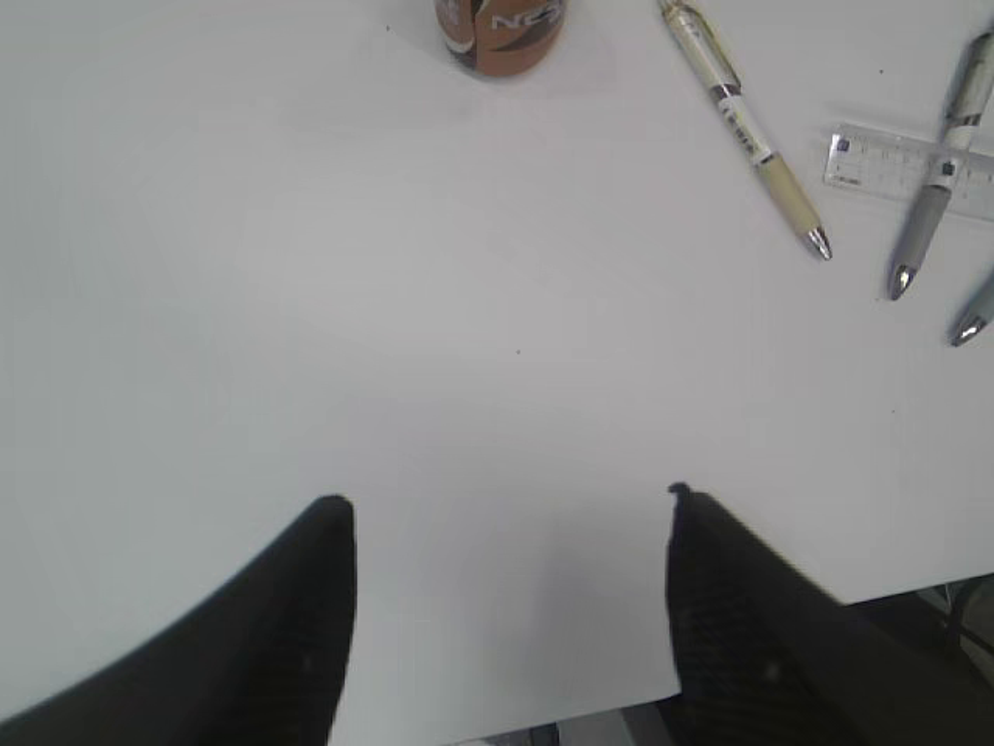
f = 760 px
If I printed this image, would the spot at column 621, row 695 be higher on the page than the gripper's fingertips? nope
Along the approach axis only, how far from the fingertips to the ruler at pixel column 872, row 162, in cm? 26.9 centimeters
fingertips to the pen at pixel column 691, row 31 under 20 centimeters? nope
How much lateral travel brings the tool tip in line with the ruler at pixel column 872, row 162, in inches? 6.7 inches right
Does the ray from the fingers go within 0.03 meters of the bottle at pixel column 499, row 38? nope
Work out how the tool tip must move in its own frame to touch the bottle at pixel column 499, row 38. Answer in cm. 0.4 centimeters left, then 7.8 centimeters up, then 23.5 centimeters forward
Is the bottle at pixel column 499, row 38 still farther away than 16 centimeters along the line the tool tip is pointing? yep
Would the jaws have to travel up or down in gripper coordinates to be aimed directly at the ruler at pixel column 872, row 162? up
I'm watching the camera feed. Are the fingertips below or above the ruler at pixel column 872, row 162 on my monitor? below
